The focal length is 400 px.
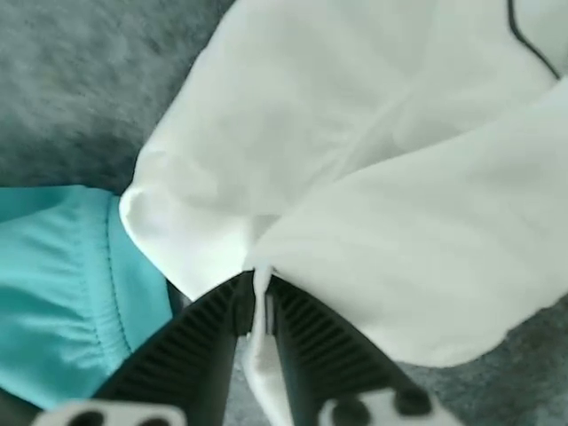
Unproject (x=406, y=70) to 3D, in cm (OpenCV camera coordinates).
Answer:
(4.0, -4.7, 13.2)

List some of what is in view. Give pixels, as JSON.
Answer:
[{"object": "teal knit shirt", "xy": [53, 284]}]

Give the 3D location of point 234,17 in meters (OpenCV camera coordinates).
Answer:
(-0.014, -0.059, 0.121)

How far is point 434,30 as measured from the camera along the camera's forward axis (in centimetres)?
12.9

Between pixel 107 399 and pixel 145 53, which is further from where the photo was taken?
pixel 145 53

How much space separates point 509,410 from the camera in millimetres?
196

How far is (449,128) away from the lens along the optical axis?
0.456 ft

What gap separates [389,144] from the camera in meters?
0.139

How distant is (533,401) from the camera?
0.194 metres

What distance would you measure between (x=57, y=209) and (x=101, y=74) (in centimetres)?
4.5

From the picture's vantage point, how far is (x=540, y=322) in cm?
17.5

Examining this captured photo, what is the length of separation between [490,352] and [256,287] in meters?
0.122

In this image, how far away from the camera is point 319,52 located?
125 mm

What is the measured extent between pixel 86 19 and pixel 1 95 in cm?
3.7

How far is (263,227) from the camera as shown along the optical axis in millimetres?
141

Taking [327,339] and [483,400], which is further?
[483,400]

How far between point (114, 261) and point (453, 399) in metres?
0.166

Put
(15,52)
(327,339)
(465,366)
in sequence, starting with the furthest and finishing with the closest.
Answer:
(465,366) → (15,52) → (327,339)
